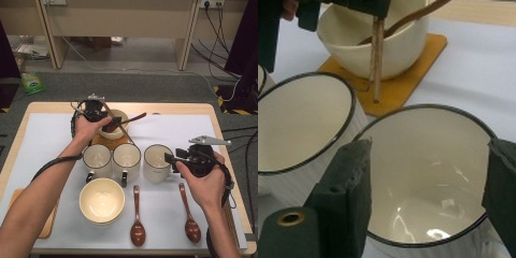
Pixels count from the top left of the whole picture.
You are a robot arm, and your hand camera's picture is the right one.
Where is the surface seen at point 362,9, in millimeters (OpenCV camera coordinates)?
(-22, -107, 287)

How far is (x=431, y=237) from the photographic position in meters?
0.23

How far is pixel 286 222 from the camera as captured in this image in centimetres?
6.8

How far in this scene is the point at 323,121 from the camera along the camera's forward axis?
0.845ft

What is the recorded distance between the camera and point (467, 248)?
14.3 cm

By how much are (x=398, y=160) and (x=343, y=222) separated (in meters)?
0.15

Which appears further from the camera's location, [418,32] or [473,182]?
[418,32]

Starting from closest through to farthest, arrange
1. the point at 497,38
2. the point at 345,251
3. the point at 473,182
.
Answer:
1. the point at 345,251
2. the point at 473,182
3. the point at 497,38

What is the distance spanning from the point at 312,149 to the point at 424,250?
0.528 ft

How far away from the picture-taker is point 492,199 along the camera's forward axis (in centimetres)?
9.3

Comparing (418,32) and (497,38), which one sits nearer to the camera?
(418,32)

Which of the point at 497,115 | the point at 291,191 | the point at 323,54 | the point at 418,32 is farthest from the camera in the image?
the point at 323,54

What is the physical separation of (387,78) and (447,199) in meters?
0.16

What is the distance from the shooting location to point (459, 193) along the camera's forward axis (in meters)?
0.24

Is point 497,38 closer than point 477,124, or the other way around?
point 477,124

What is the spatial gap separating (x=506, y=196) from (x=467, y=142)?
0.11 metres

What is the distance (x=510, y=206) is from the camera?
80 mm

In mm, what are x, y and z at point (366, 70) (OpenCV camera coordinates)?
(-20, -60, 325)

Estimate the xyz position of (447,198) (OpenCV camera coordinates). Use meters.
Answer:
(0.048, 0.054, 0.240)

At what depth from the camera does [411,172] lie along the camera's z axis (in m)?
0.23

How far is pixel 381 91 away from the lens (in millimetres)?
346

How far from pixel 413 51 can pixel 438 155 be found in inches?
5.64

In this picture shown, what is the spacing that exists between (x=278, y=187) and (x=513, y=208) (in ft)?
0.50
